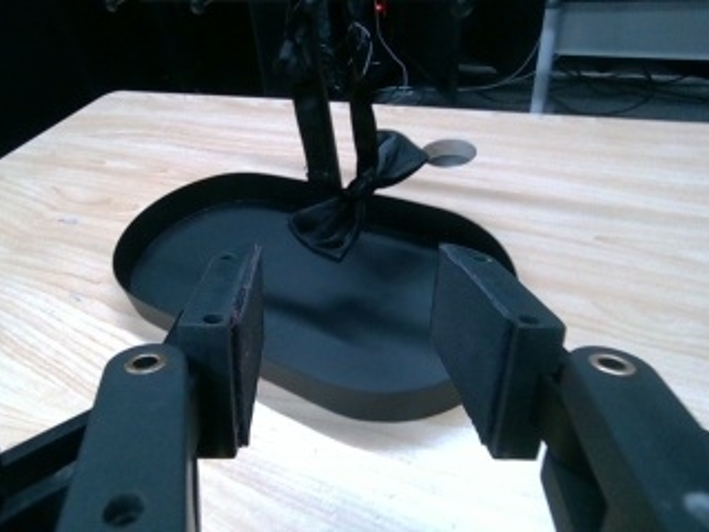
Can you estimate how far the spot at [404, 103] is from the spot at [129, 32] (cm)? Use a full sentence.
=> The actual distance between the spot at [129, 32] and the spot at [404, 103] is close to 100.9 centimetres.
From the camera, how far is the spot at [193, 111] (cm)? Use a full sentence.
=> From the viewpoint of this photo, the spot at [193, 111] is 59.9 centimetres away.
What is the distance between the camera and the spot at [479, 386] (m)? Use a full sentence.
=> Looking through the camera, the spot at [479, 386] is about 0.085 metres away.
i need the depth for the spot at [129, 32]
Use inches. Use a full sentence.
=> Along the camera's viewing axis, the spot at [129, 32] is 55.6 inches out.
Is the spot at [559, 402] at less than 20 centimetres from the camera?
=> Yes
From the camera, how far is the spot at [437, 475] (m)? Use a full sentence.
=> From the lens, the spot at [437, 475] is about 0.236 metres away.
